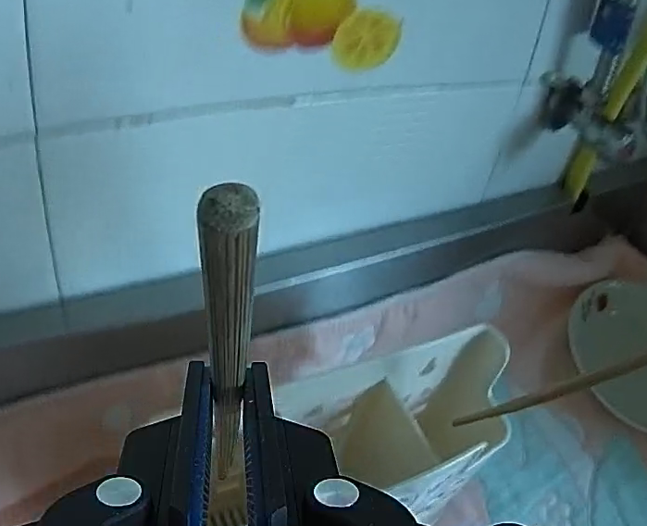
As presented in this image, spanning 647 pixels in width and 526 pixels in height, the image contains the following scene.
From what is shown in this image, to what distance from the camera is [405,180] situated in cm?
38.9

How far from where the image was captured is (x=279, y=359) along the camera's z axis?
14.70 inches

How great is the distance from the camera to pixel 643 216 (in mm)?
620

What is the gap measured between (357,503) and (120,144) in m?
0.227

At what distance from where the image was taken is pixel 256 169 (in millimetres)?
314

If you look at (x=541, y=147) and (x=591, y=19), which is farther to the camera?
(x=541, y=147)

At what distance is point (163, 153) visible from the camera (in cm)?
27.4

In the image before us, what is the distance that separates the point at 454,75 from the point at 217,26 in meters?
0.168

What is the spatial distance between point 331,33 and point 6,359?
0.249 meters

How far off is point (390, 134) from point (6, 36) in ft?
0.760

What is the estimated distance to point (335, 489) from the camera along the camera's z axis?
79 mm

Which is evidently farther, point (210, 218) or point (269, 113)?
point (269, 113)

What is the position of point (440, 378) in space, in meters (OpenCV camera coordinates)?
(0.069, 0.067, 0.326)

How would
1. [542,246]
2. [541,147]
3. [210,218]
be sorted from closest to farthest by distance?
[210,218] → [541,147] → [542,246]

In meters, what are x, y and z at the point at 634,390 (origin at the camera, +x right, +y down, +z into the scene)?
(0.296, 0.120, 0.471)

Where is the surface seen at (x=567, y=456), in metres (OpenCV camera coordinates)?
(0.207, 0.159, 0.425)

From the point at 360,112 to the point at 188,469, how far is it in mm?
273

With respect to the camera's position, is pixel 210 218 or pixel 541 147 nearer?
pixel 210 218

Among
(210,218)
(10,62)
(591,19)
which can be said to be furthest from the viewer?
(591,19)

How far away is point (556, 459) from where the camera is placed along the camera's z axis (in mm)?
421

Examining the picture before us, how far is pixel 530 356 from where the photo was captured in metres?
0.492

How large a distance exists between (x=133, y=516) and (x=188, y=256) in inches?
10.61

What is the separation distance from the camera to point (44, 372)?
294 millimetres
